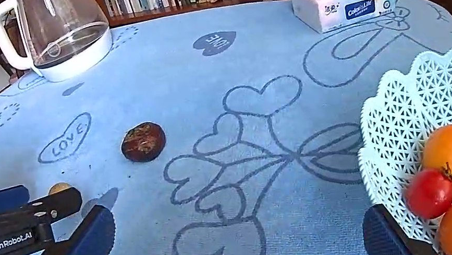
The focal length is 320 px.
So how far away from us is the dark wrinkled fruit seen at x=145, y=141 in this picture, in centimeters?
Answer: roughly 26.5 cm
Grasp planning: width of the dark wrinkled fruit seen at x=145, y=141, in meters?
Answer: roughly 0.038 m
